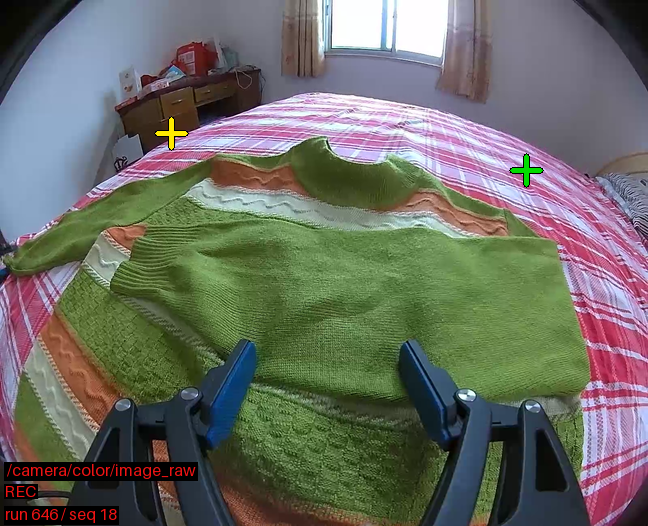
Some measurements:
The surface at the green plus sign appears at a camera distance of 38.0 centimetres.
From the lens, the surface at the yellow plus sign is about 116.0 centimetres away.
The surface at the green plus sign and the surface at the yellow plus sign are 177.6 centimetres apart.
